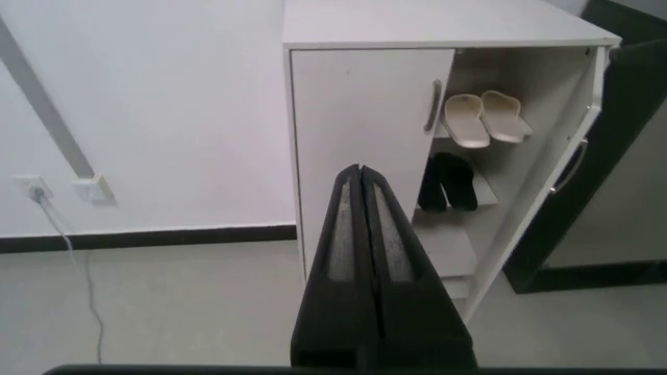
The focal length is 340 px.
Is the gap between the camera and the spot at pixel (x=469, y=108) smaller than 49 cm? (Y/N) N
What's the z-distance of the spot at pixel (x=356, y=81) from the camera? Approximately 58.6 cm.
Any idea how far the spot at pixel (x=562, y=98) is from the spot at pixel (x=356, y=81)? Somewhere around 44.0 cm.
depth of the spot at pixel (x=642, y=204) The camera is 93.7 cm from the spot at pixel (x=642, y=204).
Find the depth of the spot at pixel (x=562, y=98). Roughly 68.8 cm from the viewpoint.
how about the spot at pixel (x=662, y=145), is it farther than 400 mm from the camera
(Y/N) Y
